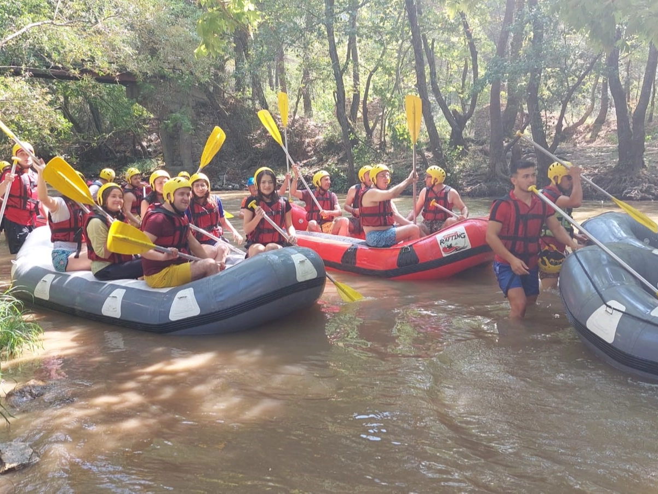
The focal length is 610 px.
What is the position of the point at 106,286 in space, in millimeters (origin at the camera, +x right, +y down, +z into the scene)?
(-1805, 320, 4985)

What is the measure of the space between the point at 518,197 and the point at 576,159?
1295 cm

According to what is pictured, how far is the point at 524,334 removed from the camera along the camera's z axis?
14.2 ft

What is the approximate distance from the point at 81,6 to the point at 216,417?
416 inches

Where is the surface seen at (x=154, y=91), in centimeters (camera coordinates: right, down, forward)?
(-508, -453, 1784)

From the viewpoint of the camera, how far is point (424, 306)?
209 inches

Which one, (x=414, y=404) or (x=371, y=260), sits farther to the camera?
(x=371, y=260)

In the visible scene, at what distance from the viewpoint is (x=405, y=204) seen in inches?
546

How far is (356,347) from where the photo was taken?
4.25 metres

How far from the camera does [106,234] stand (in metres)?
4.91

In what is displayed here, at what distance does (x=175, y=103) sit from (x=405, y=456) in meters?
17.4

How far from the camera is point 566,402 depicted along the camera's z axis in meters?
3.19

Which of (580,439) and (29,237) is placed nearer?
(580,439)

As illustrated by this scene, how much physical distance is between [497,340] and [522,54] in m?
10.0

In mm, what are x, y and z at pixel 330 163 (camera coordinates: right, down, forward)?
(38, -2701, 19614)

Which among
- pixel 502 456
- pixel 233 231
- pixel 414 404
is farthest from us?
pixel 233 231

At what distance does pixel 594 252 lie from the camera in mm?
4184

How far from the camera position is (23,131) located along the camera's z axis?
12.0 metres

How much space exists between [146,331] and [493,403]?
2705mm

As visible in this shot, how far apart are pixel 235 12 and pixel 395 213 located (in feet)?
9.43

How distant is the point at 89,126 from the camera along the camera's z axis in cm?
2210

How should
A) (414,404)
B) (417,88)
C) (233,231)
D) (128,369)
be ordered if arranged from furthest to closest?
1. (417,88)
2. (233,231)
3. (128,369)
4. (414,404)
